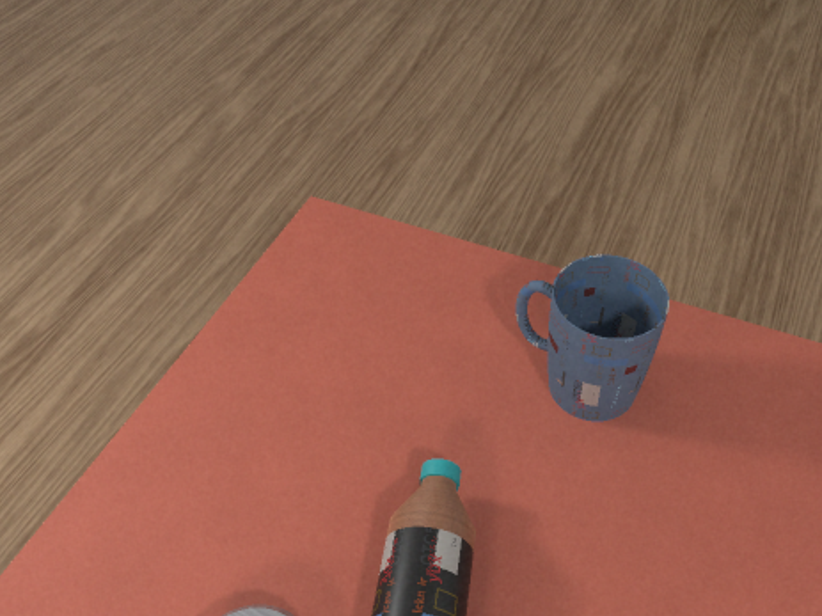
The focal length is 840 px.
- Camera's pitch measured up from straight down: 42°
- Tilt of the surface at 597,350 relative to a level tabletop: 89°
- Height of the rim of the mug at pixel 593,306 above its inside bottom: 11.1 centimeters
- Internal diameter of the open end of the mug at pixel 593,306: 8.6 centimeters
